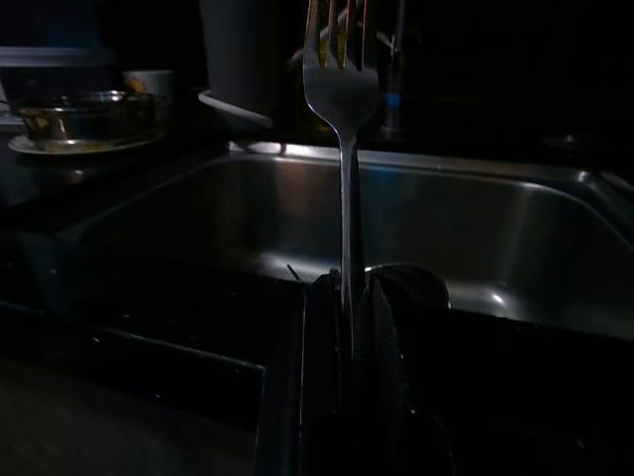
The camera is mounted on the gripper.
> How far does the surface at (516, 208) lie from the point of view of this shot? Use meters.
0.519 m
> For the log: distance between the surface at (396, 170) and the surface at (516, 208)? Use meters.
0.164 m
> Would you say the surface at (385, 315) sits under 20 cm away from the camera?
Yes
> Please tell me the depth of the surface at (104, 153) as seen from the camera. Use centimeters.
49.6 cm
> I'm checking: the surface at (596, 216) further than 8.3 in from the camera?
Yes
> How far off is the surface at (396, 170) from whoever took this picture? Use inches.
22.1 in
